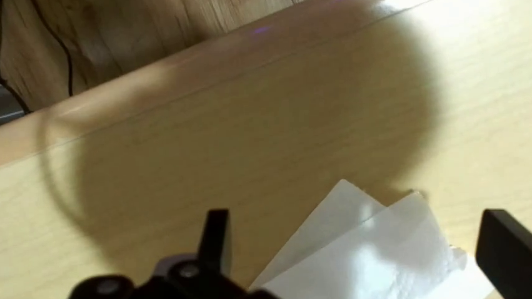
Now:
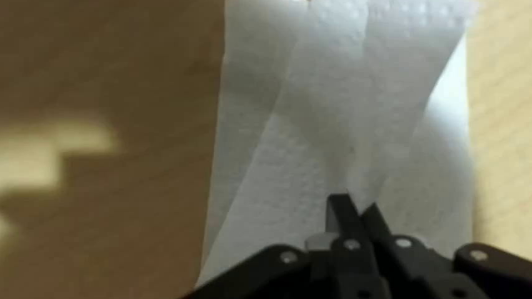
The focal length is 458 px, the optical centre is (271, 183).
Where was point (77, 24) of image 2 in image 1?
[262, 189]
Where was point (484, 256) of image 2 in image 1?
on the gripper
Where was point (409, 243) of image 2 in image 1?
on the gripper
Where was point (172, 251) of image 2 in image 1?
out of view
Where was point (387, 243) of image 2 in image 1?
on the gripper
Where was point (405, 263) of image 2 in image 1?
on the gripper
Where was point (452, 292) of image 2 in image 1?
on the gripper
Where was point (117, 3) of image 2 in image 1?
[287, 181]
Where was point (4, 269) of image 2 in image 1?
out of view
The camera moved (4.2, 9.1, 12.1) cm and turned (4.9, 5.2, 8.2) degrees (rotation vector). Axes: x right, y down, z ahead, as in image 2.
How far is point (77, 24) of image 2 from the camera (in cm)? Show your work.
In image 1: (262, 189)
Lens distortion: small
With the camera's turn undone = (262, 189) rotated by (-4.9, -5.2, -8.2) degrees = (224, 233)
Disparity in y = 233 - 24 = 209 px
Pixels from centre = 233 - 183 = 50 px
Depth = (focal length * move down - pixels from centre * move ahead) / disparity = (458 * 9.1 - 50 * 12.1) / 209 = (4167.8 - 605) / 209 = 3562.8 / 209 = 17.0 cm
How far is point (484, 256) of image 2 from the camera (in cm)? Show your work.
In image 1: it moves with the camera, so can't triangulate
Depth by eye ≈ 12.0 cm
